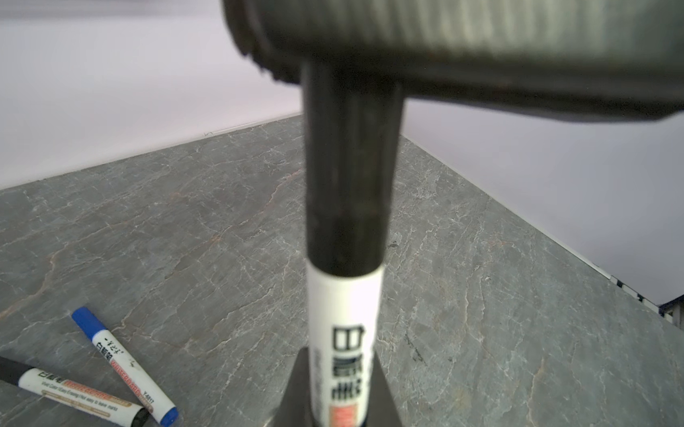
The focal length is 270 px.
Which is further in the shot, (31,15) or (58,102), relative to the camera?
(58,102)

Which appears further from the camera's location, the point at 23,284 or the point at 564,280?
the point at 564,280

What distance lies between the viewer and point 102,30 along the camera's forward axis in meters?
0.334

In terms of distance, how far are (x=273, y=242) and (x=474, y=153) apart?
454mm

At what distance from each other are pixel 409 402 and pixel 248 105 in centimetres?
52.3

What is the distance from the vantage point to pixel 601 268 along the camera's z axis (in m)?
0.490

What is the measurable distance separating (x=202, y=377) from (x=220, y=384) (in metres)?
0.018

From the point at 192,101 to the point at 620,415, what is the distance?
0.695 meters

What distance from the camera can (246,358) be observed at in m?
0.264

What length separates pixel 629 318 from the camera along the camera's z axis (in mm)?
406

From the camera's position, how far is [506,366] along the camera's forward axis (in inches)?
12.52

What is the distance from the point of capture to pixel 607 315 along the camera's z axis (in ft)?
1.316

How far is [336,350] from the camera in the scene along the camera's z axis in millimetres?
48

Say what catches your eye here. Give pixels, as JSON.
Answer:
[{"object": "black cap", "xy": [347, 189]}]

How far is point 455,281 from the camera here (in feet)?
1.256

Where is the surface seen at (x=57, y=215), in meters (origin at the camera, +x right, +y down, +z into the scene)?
(-0.350, 0.003, 0.318)

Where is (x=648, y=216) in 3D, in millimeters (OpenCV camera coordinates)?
(483, 4, 449)

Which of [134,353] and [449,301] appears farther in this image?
[449,301]
